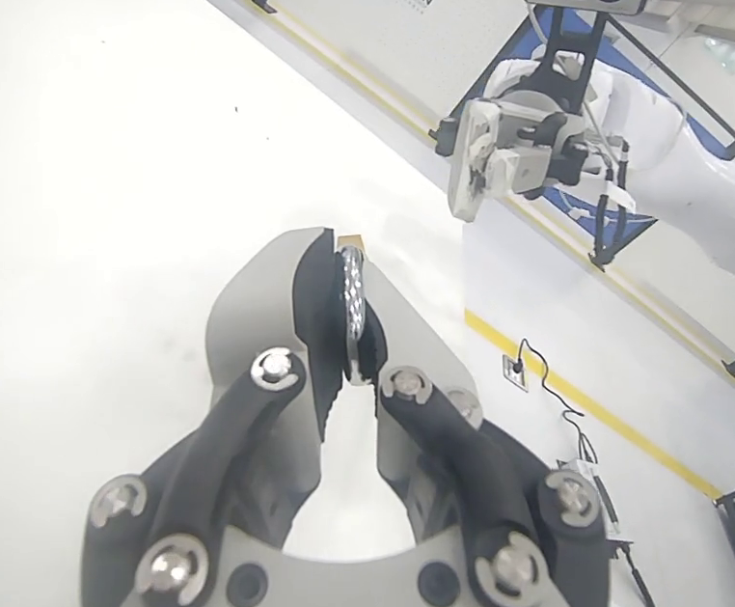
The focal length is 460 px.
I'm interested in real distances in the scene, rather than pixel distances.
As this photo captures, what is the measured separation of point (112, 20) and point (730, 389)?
12.947 feet

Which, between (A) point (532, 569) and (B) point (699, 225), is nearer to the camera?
(A) point (532, 569)

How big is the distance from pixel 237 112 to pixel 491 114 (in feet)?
1.096

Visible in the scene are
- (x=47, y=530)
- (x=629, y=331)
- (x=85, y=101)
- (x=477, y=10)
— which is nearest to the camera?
(x=47, y=530)

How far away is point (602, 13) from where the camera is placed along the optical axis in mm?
264

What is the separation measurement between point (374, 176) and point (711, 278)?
3615 millimetres

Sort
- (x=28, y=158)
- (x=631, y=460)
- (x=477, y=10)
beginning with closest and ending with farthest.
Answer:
(x=28, y=158)
(x=631, y=460)
(x=477, y=10)

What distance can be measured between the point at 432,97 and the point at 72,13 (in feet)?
9.228

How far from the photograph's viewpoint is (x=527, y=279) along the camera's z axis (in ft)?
7.965

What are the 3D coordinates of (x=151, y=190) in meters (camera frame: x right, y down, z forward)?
(-0.156, -0.082, 0.323)

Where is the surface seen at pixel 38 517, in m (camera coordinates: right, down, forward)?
(-0.130, 0.085, 0.179)

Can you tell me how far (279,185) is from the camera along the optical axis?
16.92 inches

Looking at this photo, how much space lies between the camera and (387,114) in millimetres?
2911

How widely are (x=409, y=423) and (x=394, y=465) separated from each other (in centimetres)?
1.1

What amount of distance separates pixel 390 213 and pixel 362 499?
1.122 feet

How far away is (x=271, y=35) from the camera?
257.6cm

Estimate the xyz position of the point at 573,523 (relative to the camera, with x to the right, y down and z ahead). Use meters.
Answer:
(0.031, 0.033, 0.072)

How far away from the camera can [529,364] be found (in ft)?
6.122

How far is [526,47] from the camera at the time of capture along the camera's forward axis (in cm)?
262.0

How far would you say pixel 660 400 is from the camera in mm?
2377

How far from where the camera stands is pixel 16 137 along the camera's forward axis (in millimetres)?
277

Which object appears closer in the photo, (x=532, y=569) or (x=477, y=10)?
(x=532, y=569)

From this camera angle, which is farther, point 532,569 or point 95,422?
point 95,422
